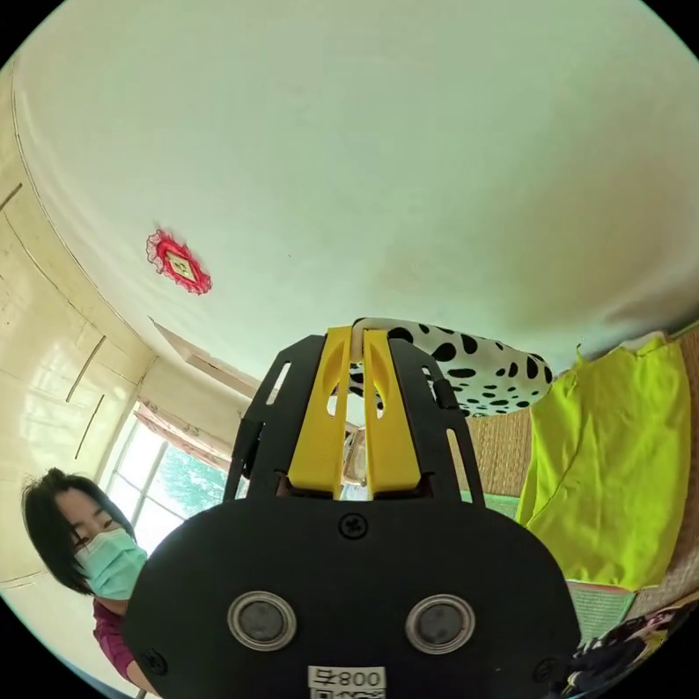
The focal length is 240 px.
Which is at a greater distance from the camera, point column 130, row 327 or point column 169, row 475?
point column 169, row 475

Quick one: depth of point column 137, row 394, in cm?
283 cm

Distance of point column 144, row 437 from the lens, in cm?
294 cm

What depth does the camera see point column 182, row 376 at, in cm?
317 cm

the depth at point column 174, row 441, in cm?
282 cm

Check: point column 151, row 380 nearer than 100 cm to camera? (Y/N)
N

